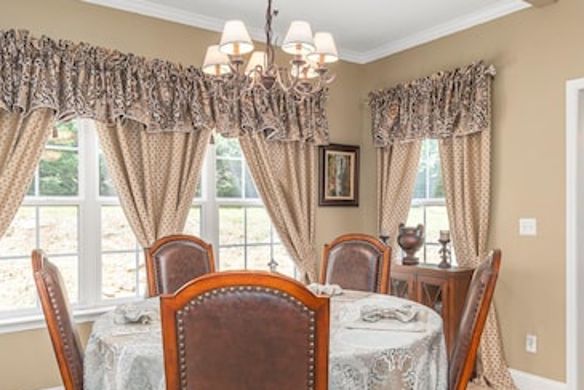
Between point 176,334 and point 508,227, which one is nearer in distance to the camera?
point 176,334

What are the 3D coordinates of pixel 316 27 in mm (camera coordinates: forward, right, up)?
(4258, 195, 1353)

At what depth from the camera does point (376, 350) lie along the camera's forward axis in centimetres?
184

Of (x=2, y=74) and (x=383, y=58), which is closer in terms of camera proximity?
(x=2, y=74)

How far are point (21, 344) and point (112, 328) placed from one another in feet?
5.07

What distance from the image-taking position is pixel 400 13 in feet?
13.1

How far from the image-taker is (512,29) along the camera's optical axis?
12.4 ft

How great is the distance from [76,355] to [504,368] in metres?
2.99

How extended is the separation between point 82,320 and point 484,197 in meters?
3.02

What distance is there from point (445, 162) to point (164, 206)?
2.21 metres

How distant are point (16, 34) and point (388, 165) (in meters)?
3.04

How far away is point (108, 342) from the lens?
194cm

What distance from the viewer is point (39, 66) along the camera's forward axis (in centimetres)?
321

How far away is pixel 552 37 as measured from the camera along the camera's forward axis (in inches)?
139

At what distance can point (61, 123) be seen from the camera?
11.5ft

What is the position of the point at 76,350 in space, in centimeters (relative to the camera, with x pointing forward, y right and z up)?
(212, -89, -65)

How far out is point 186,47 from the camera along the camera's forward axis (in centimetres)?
395

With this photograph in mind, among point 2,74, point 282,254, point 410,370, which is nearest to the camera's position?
point 410,370

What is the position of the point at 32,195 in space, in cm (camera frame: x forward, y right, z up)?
(341, -171, -1)

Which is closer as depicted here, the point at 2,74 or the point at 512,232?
the point at 2,74

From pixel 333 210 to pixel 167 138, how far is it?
1.72 m

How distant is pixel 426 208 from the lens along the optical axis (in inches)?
182

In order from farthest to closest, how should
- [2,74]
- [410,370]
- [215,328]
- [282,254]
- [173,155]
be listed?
[282,254]
[173,155]
[2,74]
[410,370]
[215,328]
